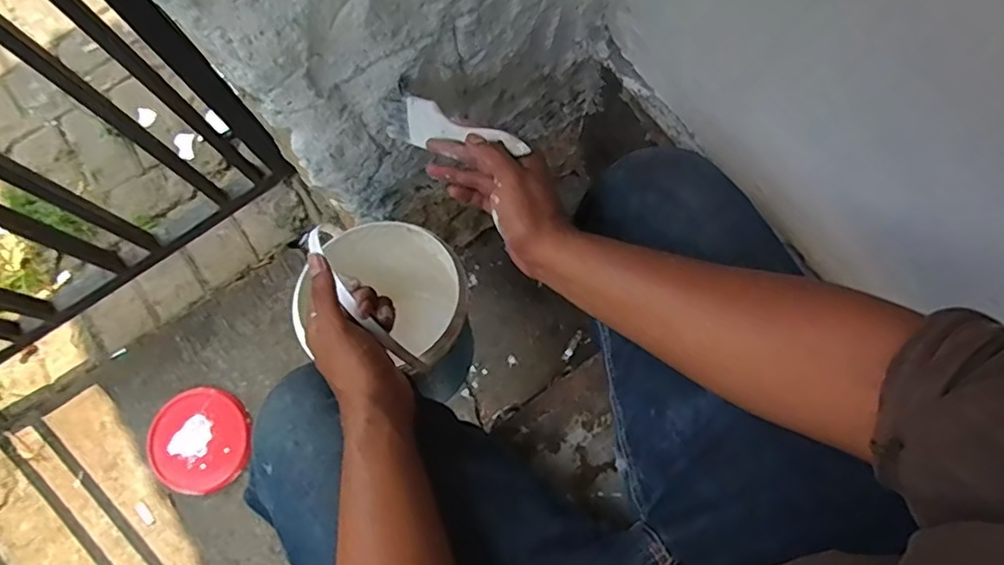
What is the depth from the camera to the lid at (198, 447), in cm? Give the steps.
Opposite edges: (198, 386), (198, 496)
Actual size across the line of sight ≈ 20.0 cm
Size in the image = 496 − 386 = 110 px
Focal length ≈ 610 px
Distance = focal length × actual size / size in the image = 610 × 20.0 / 110 = 110.9 cm
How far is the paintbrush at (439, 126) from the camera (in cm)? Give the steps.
Opposite edges: (404, 109), (532, 151)
Actual size across the line of sight ≈ 12.7 cm
Size in the image = √((532 − 404)² + (151 − 109)²) = 135 px
Distance = focal length × actual size / size in the image = 610 × 12.7 / 135 = 57.4 cm
